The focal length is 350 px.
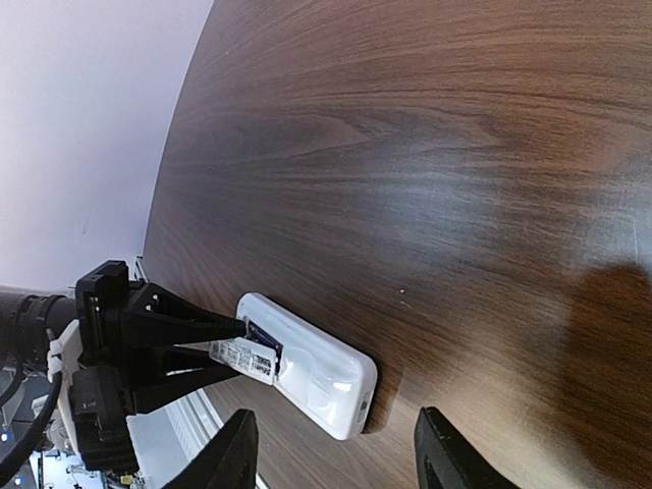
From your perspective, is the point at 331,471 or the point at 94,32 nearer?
the point at 331,471

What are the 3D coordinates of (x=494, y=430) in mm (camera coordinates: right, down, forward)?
(66, 76, 115)

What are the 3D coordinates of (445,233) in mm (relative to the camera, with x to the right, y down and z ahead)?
(51, -4, 149)

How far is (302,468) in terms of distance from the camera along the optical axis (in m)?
0.20

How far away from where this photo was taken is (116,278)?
0.19 metres

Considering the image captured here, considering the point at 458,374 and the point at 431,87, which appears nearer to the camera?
the point at 458,374

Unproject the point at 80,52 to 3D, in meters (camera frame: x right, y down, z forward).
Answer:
(-0.544, -0.414, 0.536)

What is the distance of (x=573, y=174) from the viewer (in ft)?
0.35

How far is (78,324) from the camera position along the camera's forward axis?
0.16m

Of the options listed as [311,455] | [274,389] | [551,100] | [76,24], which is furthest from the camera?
[76,24]

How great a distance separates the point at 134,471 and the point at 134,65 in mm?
792

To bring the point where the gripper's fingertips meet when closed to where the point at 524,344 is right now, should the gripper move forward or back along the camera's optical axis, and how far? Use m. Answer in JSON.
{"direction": "forward", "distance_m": 0.021}

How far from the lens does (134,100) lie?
63.8 cm

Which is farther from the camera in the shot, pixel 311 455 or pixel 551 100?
pixel 311 455

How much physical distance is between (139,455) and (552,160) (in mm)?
975

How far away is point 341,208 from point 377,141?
45 mm

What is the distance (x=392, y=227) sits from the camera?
0.17m

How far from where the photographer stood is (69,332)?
5.71 inches

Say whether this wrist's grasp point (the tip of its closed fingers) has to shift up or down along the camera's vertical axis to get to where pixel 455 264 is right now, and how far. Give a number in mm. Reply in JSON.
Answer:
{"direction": "up", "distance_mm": 45}

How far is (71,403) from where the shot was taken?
4.12 inches

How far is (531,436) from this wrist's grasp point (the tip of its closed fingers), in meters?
0.08

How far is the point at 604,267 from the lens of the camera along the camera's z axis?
0.308 feet

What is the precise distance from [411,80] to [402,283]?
10.9 cm

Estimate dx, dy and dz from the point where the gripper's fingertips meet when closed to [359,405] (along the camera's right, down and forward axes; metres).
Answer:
(0.012, 0.025, 0.063)

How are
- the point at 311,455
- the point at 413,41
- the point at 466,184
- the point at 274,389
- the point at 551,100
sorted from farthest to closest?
the point at 274,389 > the point at 311,455 > the point at 413,41 > the point at 466,184 > the point at 551,100

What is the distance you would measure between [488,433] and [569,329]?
0.176 ft

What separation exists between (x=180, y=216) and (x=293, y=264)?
307 mm
